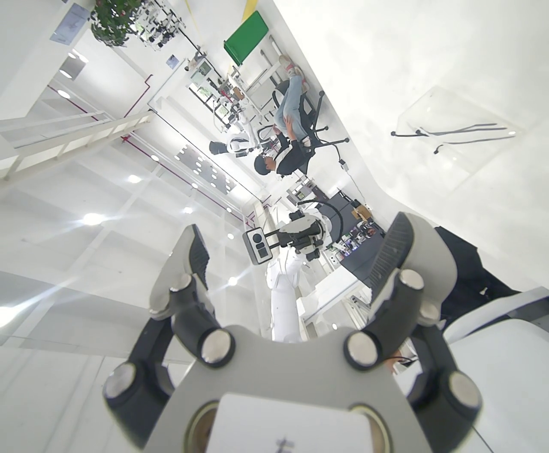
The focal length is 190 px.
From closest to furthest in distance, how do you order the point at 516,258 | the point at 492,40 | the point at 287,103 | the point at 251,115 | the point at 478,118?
the point at 492,40, the point at 478,118, the point at 516,258, the point at 287,103, the point at 251,115

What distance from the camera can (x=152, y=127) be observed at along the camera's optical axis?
195.17 inches

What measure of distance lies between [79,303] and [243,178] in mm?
3919

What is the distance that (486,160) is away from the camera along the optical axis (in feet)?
0.669

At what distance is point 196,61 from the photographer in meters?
4.105

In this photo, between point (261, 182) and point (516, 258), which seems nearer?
point (516, 258)

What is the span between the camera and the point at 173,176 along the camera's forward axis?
5265 millimetres

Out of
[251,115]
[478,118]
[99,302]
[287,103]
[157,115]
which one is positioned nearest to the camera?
[478,118]

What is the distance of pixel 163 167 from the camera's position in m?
5.187

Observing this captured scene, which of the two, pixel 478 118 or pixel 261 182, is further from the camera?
pixel 261 182

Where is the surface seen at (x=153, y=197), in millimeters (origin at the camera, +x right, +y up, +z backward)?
(-3182, 343, -4406)

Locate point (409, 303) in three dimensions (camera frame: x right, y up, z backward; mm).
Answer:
(42, -33, -68)

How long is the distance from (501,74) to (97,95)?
22.585 ft

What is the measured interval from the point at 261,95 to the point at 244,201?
3.656m

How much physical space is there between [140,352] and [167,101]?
20.254 ft

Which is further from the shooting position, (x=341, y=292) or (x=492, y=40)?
(x=341, y=292)

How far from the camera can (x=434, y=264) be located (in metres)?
0.078

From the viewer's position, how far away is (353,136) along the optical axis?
17.94 inches

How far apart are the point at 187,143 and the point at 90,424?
17.582ft

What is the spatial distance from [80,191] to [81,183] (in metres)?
0.184

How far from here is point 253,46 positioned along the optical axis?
198.1cm

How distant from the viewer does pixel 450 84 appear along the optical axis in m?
0.175

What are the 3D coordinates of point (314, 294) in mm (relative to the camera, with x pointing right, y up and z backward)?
(652, -2300, -5287)
